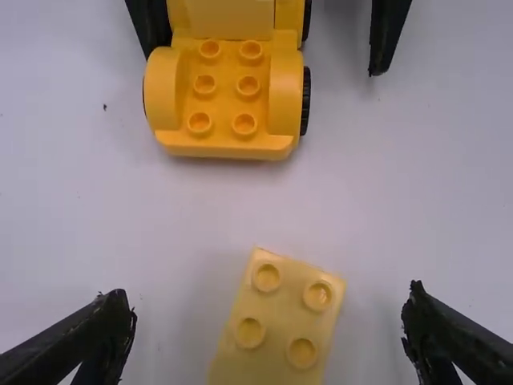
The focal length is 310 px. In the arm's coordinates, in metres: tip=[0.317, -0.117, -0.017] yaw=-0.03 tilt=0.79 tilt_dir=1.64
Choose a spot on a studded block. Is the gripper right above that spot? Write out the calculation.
Studded block: at (284, 317)
Where the gripper would land: (265, 309)
Offset right in the image ≈ 0.006 m
Offset up in the image ≈ -0.002 m
Image right, in the arm's axes = (cos(yaw), sin(yaw)) = (cos(-0.03), sin(-0.03)) = (1.000, -0.030)
Image up, in the arm's axes = (-sin(yaw), cos(yaw)) = (0.030, 1.000)
Move = offset right × image right + offset up × image up = 0.006 × (1.000, -0.030) + (-0.002) × (0.030, 1.000) = (0.006, -0.002) m
Target = tip + move = (0.317, -0.117) + (0.006, -0.002) = (0.323, -0.119) m
Length of the move = √(0.006² + (-0.002)²) = 0.006 m
Lined up (within 0.02 m)? 0.006 < 0.02, so yes
